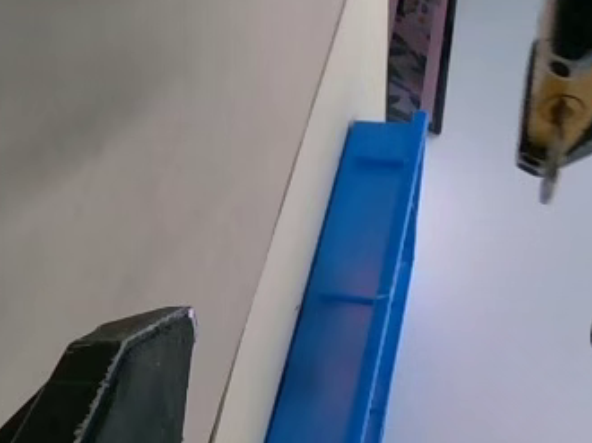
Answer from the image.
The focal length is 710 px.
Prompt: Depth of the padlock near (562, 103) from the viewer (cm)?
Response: 10.2 centimeters.

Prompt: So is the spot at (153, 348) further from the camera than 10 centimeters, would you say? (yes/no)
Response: No.

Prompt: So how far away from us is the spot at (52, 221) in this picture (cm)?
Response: 16.0 centimeters.

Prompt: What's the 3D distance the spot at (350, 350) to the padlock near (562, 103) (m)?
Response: 0.344 meters.

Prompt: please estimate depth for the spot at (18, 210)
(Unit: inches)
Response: 5.8 inches.

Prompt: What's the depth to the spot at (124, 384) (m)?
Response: 0.073 meters.

